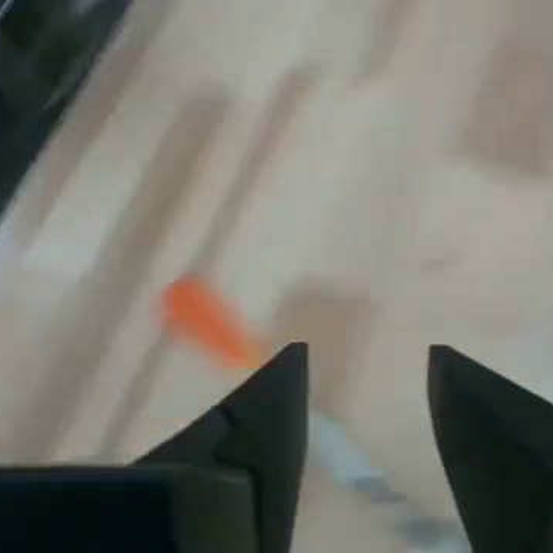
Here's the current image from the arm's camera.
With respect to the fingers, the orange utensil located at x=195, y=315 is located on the left.
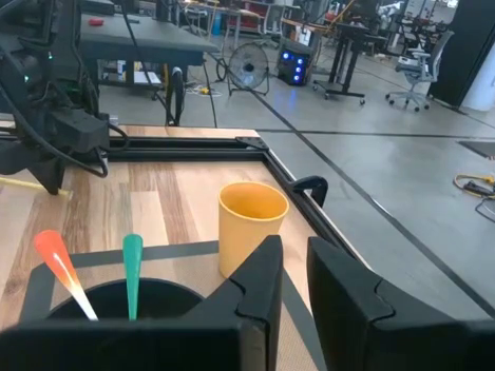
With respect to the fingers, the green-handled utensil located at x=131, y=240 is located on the left.
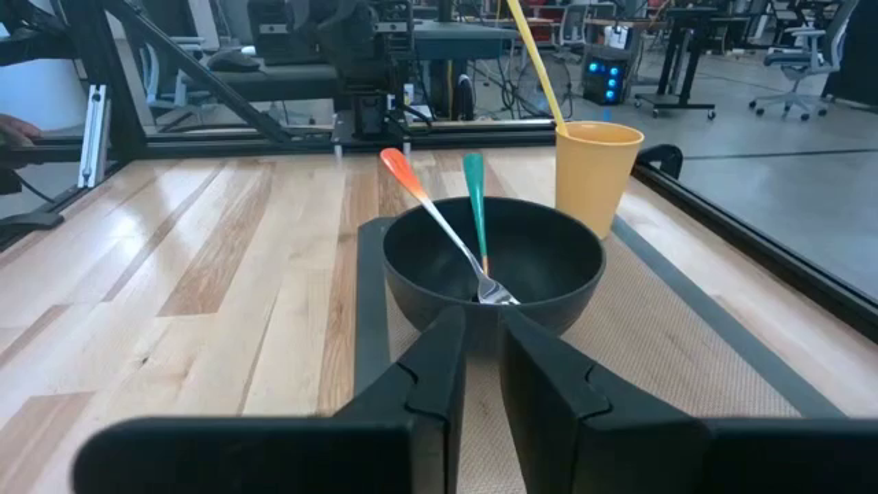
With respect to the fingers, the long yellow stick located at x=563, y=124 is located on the right.
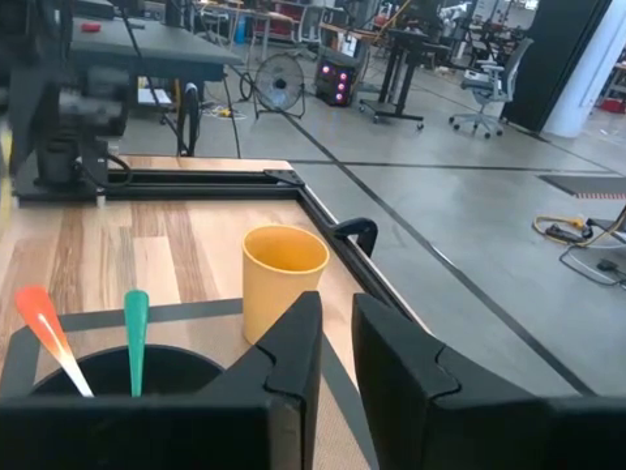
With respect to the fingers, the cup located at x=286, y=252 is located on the left.
